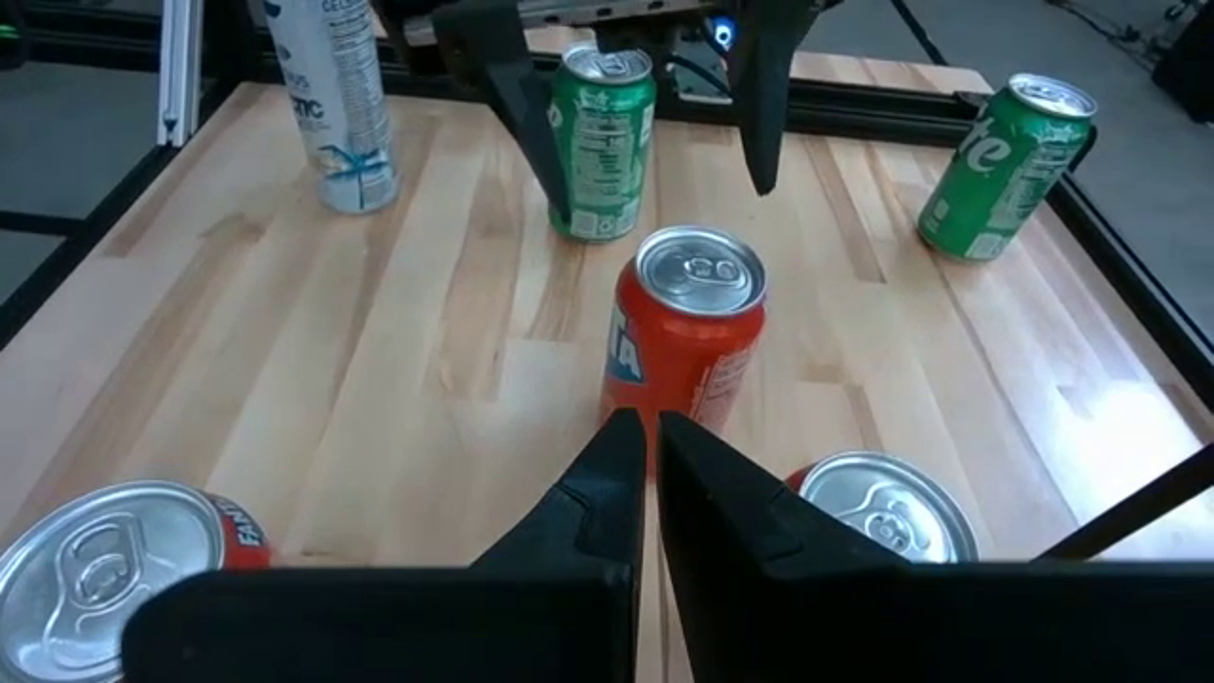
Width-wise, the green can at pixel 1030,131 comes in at 7 centimeters.
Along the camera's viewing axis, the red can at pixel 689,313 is 24 centimeters out.
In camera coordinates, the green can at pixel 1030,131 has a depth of 39 centimeters.
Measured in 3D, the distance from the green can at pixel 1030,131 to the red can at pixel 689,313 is 31 centimeters.
